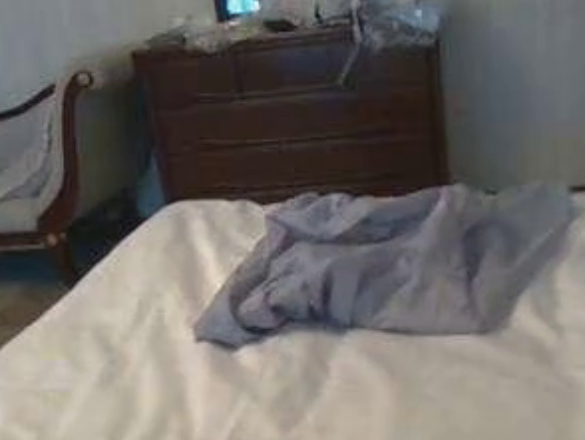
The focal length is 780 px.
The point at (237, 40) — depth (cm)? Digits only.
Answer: 301
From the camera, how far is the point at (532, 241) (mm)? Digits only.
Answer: 1226
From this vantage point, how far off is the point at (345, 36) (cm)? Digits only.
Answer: 292
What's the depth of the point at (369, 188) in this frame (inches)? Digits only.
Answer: 119
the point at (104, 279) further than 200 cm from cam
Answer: No.
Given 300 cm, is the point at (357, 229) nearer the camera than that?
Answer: Yes.
